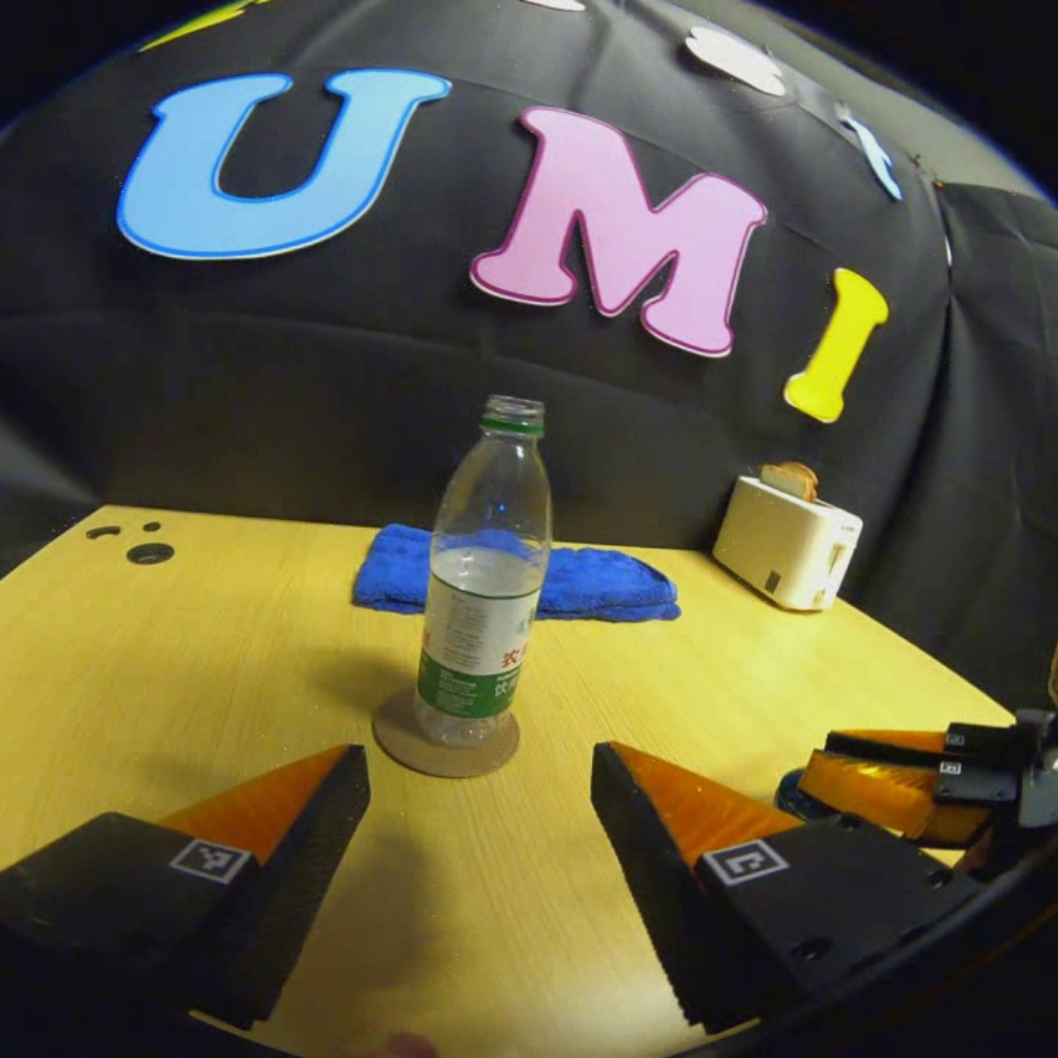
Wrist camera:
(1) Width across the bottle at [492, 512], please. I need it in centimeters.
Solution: 4.9 cm.
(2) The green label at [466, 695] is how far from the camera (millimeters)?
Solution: 216 mm.
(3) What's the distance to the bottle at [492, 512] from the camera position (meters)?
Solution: 0.188 m.
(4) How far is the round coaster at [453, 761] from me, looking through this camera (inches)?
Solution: 9.3 in.
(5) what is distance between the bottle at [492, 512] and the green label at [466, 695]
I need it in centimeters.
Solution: 10.3 cm.
